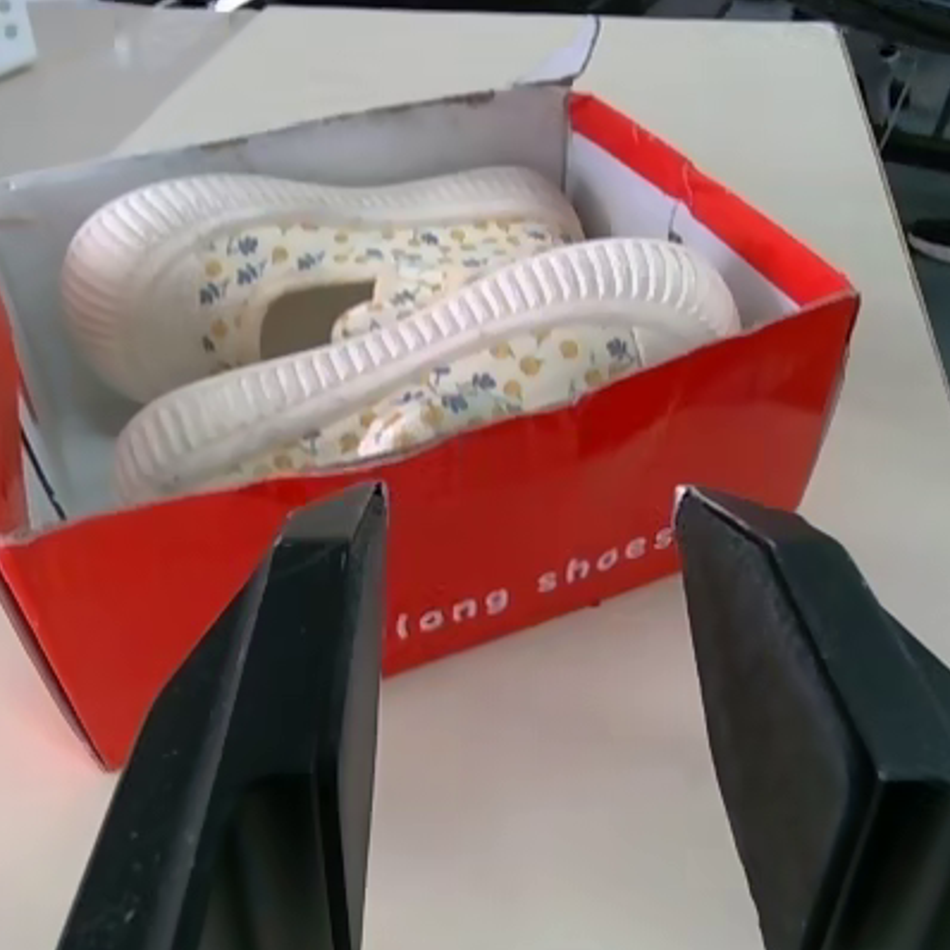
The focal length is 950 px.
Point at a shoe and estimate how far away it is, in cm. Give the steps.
Location: (180, 275)
Opposite edges: (67, 320), (519, 169)
Span in pixels = sqrt((519 - 67)^2 + (320 - 169)^2) = 477 px
Actual span ≈ 13.5 cm
Distance from the camera = focal length * actual span / span in pixels = 950 * 13.5 / 477 = 26.9 cm
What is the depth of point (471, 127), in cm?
28.7
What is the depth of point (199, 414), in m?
0.202
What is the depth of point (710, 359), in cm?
18.9
